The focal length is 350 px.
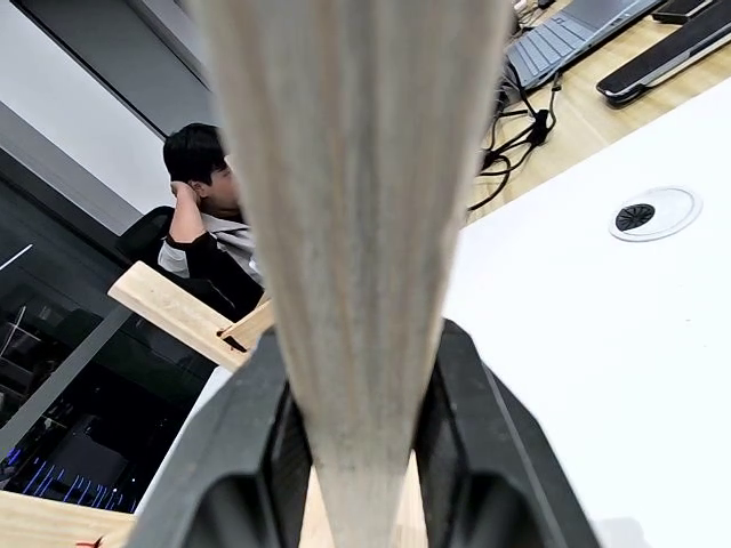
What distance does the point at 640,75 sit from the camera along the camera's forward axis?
0.375 metres

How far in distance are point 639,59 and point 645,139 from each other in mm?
163

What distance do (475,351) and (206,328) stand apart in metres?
0.303

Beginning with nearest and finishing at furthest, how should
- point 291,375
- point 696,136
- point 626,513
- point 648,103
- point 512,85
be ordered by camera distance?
point 291,375
point 626,513
point 696,136
point 648,103
point 512,85

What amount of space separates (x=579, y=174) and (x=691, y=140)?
0.285 ft

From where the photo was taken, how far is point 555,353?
0.790ft

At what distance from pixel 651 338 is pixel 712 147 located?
179mm

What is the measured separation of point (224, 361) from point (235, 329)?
32mm

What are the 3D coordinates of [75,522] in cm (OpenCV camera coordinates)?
(-17.0, 13.4, 20.1)

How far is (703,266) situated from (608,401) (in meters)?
0.105

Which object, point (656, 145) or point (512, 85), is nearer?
point (656, 145)

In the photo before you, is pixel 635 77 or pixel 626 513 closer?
pixel 626 513

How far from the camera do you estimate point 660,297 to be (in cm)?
21.8

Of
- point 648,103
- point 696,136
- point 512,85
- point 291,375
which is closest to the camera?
point 291,375

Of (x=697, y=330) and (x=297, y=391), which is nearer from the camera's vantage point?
(x=297, y=391)

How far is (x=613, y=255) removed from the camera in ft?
0.857

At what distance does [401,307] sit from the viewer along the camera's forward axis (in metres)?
0.054

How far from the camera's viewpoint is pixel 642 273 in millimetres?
237

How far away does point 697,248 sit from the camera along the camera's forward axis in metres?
0.222

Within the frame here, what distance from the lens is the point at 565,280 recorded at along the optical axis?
276mm

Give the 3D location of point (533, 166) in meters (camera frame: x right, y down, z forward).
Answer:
(0.211, -0.161, 0.435)

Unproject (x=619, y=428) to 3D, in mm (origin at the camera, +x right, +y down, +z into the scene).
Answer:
(138, 72, 187)

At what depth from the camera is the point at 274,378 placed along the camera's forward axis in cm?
6.5
